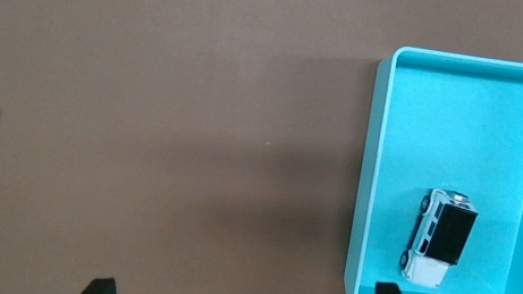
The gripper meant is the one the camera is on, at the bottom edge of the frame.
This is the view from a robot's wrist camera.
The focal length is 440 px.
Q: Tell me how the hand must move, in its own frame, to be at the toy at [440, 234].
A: Right by 8.2 in; down by 4.0 in; forward by 13.6 in.
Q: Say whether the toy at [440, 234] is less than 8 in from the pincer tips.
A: No.
